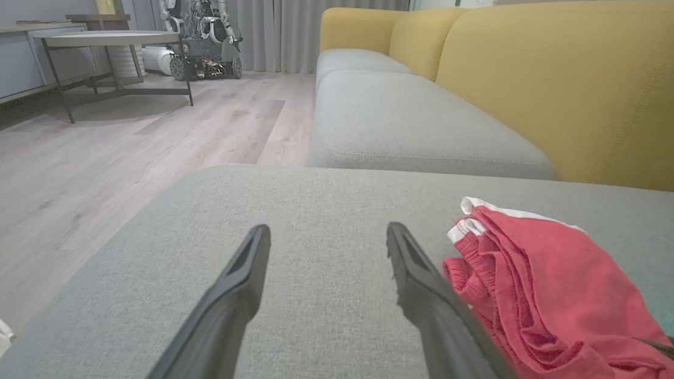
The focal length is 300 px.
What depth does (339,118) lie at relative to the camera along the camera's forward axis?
2.615 feet

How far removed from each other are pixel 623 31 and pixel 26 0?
10.480 feet

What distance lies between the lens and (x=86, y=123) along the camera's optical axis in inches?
65.80

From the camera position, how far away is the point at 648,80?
556 millimetres

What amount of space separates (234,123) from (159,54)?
6.266 ft

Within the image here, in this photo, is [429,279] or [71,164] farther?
[71,164]

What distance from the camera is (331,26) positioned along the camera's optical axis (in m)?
2.722

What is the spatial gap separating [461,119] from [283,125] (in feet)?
4.022

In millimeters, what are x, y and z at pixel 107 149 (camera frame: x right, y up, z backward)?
(-1103, 196, -1369)

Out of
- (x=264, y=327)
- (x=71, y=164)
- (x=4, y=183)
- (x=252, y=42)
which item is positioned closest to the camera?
(x=264, y=327)

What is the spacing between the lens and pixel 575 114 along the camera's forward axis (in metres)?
0.696

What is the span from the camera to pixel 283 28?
342.5 centimetres

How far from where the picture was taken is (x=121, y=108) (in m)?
1.947

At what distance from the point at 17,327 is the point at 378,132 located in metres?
0.897

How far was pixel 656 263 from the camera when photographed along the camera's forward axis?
0.301 m

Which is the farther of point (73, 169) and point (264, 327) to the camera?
point (73, 169)

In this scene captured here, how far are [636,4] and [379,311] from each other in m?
0.856

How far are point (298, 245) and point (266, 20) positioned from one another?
146.63 inches

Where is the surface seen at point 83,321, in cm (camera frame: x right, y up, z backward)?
(-20.8, -10.8, -22.1)

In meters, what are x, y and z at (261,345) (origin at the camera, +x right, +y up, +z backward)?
(-0.055, -0.115, -0.208)

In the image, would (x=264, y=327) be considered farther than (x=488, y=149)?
No

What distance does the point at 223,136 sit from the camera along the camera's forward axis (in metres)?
1.612

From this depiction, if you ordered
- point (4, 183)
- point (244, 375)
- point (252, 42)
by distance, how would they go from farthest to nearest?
1. point (252, 42)
2. point (4, 183)
3. point (244, 375)
